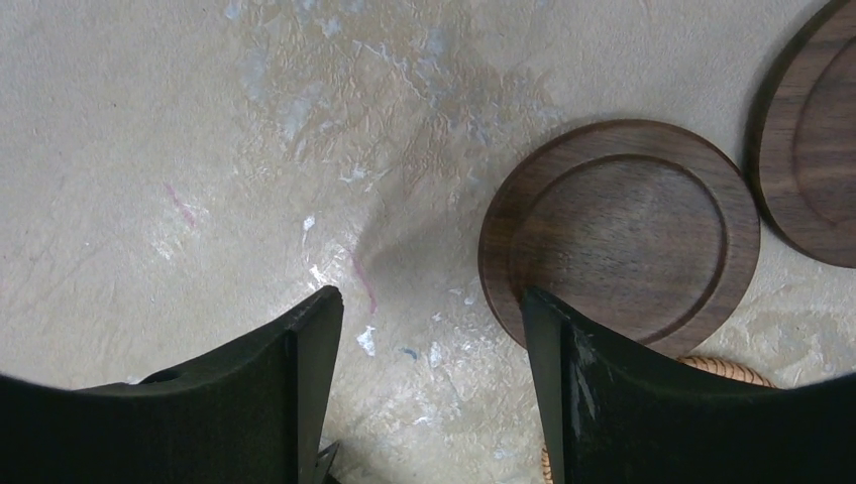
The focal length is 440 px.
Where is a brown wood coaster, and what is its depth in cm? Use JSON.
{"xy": [619, 227], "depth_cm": 14.3}
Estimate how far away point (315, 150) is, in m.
0.150
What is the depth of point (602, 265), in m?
0.148
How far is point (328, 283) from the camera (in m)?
0.167
